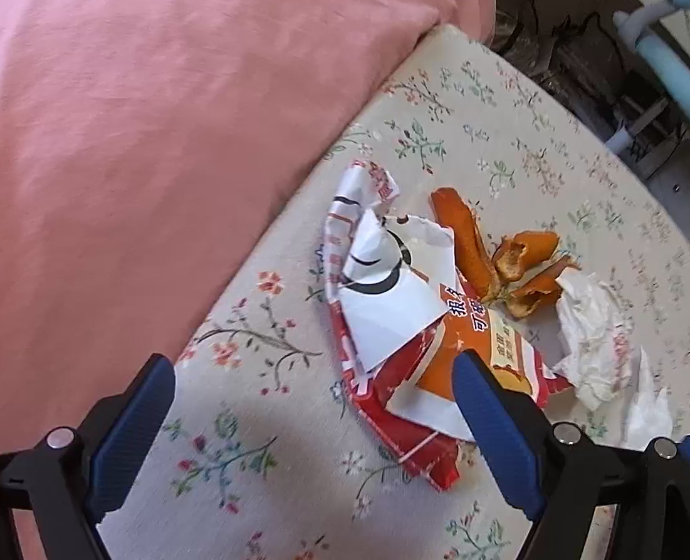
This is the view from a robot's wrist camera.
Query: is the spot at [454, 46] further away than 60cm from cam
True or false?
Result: False
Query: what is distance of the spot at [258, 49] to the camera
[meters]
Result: I'd estimate 0.162m.
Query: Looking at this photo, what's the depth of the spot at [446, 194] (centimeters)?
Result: Depth: 19.3cm.
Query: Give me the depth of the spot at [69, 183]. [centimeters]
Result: Maybe 10.6cm.
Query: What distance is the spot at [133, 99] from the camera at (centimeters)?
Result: Around 12.3cm.
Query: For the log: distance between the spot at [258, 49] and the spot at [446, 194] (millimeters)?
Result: 122mm or so.
